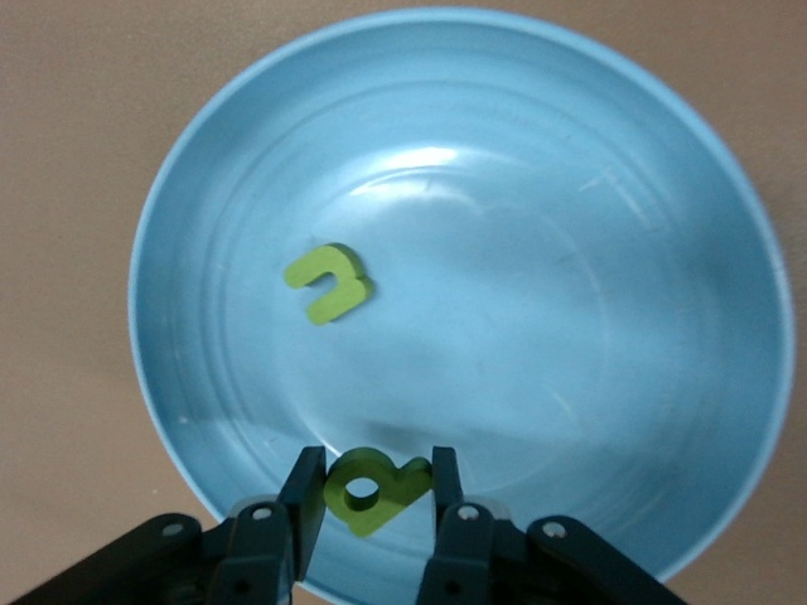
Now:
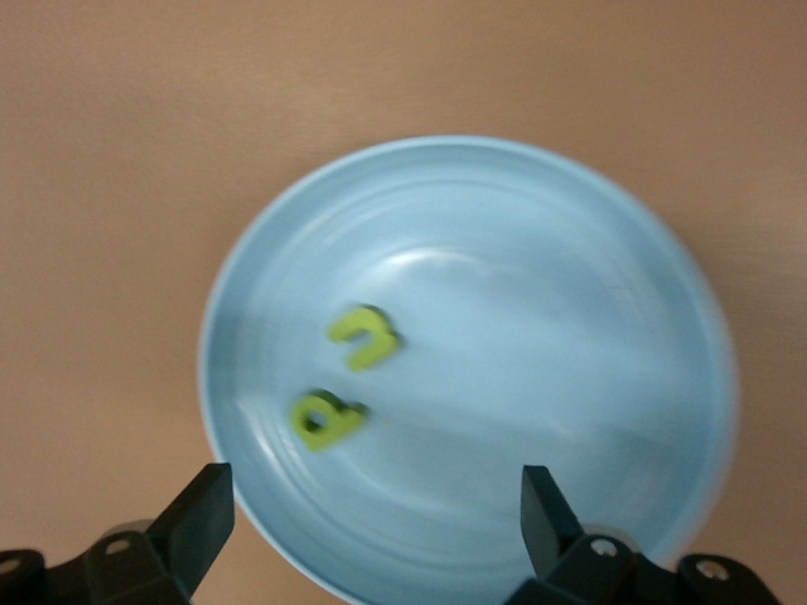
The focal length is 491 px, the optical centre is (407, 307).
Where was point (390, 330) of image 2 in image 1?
[361, 276]
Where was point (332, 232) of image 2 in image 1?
[292, 147]
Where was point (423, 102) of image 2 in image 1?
out of view
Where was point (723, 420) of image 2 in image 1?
[781, 417]
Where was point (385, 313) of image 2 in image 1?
[356, 254]
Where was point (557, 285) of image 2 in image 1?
[578, 230]
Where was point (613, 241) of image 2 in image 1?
[659, 173]
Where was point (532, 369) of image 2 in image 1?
[537, 335]
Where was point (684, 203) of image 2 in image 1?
[760, 126]
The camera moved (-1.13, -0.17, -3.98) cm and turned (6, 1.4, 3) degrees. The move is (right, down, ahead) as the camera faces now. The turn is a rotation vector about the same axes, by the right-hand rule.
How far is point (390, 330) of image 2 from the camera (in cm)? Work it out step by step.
In image 1: (361, 276)
Lens distortion: small
Without the rotation = (361, 276) rotated by (-6, -1.4, -3) degrees = (349, 330)
Shift in x = 349 - 390 = -41 px
Pixels from centre = 349 - 407 = -58 px
Depth = (focal length * move right - pixels from centre * move ahead) / shift = (491 * (-1.13) - (-58) * (-3.98)) / (-41) = (-554.83 - 230.84) / (-41) = -785.67 / (-41) = 19.2 cm
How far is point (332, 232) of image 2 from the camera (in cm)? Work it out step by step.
In image 1: (292, 147)
Lens distortion: small
Without the rotation = (292, 147) rotated by (-6, -1.4, -3) degrees = (276, 208)
Shift in x = 276 - 332 = -56 px
Pixels from centre = 276 - 407 = -131 px
Depth = (focal length * move right - pixels from centre * move ahead) / shift = (491 * (-1.13) - (-131) * (-3.98)) / (-56) = (-554.83 - 521.38) / (-56) = -1076.21 / (-56) = 19.2 cm
